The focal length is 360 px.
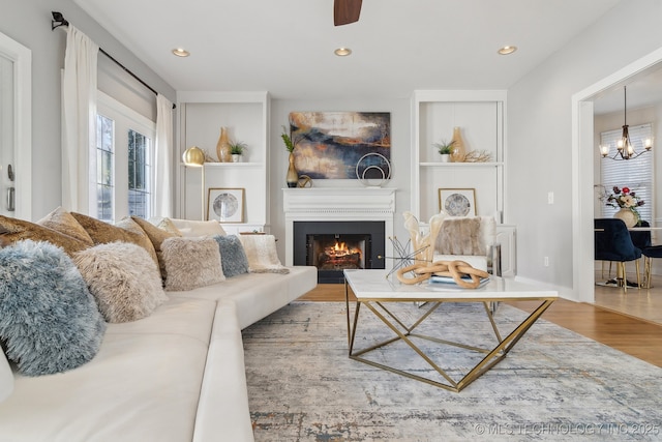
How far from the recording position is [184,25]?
10.4 feet

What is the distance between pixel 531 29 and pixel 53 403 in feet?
13.2

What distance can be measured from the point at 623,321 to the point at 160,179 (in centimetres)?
468

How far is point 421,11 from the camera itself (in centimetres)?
294

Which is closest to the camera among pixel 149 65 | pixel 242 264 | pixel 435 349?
pixel 435 349

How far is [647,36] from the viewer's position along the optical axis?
263cm

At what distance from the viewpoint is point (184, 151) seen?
478cm

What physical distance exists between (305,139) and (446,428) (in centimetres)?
422

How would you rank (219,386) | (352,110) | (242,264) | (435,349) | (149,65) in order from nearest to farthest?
1. (219,386)
2. (435,349)
3. (242,264)
4. (149,65)
5. (352,110)

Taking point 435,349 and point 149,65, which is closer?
point 435,349

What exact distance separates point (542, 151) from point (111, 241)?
13.6 feet

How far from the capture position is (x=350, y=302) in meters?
3.38

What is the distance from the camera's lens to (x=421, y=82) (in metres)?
4.44

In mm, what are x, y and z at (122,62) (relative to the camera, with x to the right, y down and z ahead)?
(-2067, -1569, 3543)

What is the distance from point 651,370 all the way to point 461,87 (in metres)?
3.78

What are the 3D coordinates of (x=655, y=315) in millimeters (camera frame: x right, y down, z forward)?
(2611, 758, 2877)

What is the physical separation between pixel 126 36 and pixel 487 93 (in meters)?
4.23

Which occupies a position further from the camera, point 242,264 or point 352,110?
point 352,110

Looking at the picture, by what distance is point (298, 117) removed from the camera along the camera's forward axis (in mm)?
4988

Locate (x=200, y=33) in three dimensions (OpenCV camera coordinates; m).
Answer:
(-1.22, -1.74, 3.32)

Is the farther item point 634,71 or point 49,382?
point 634,71

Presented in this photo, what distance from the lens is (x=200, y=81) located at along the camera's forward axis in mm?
4410

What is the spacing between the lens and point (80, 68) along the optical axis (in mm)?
2826
